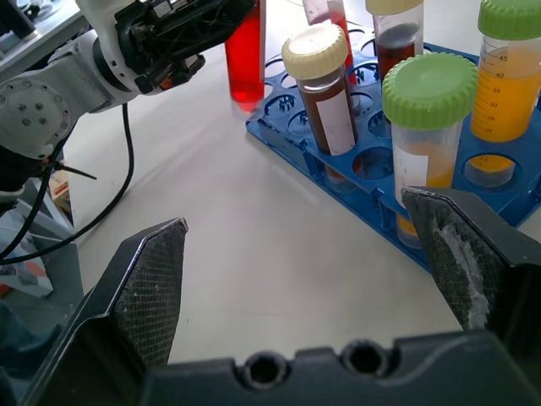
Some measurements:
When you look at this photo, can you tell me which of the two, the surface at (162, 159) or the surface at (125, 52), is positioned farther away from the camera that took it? the surface at (162, 159)
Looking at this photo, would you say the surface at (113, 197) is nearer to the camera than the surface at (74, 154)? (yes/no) yes
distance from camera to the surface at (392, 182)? about 19.3 cm
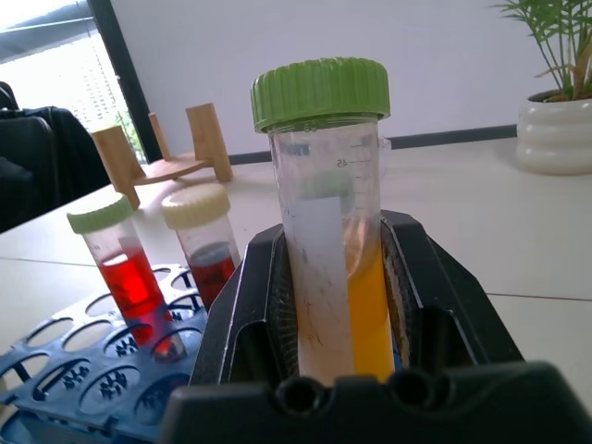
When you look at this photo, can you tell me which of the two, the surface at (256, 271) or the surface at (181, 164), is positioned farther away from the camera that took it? the surface at (181, 164)
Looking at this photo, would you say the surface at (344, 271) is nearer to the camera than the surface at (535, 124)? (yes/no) yes
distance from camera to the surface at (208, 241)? about 18.1 cm
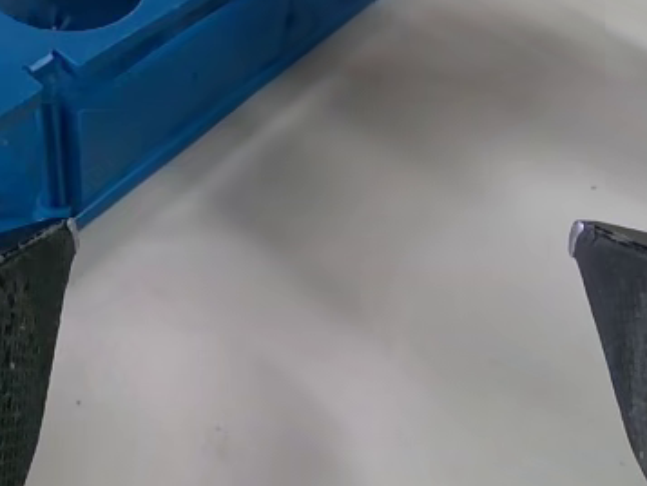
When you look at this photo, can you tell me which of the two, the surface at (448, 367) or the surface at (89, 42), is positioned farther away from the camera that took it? the surface at (448, 367)
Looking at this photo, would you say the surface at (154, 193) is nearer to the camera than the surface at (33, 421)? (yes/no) no
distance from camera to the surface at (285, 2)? about 17.2 cm
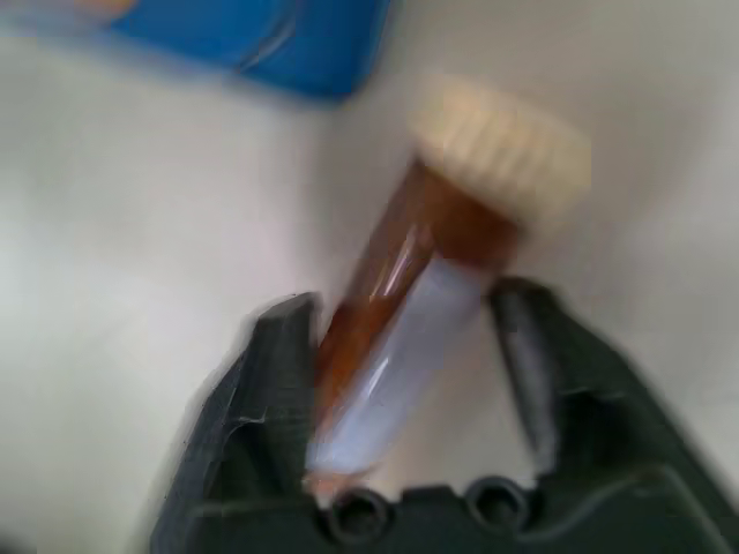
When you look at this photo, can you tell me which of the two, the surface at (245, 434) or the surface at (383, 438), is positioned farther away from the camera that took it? the surface at (383, 438)
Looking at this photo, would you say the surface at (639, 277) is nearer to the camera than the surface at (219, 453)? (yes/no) no
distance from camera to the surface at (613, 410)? about 6.6 cm
